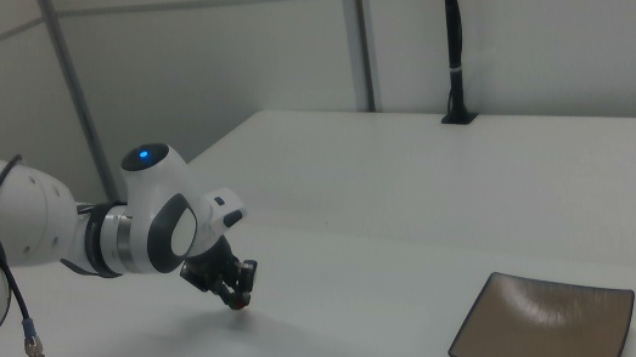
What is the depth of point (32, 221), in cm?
74.3
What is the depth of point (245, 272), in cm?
119.4
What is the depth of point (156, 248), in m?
0.974
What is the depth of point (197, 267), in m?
1.151
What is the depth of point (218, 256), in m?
1.147
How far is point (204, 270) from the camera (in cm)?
115.5
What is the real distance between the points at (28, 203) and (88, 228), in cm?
26.4
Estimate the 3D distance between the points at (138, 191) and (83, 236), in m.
0.098
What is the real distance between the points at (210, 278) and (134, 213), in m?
0.255
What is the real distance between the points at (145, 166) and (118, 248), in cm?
11.5
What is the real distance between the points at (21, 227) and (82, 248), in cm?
27.0
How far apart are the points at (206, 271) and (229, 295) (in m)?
0.138
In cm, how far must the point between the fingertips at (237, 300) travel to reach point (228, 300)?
1.7
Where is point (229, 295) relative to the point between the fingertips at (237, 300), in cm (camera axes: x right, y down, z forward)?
-1.5, -0.8, 0.5
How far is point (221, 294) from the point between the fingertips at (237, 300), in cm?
3.5
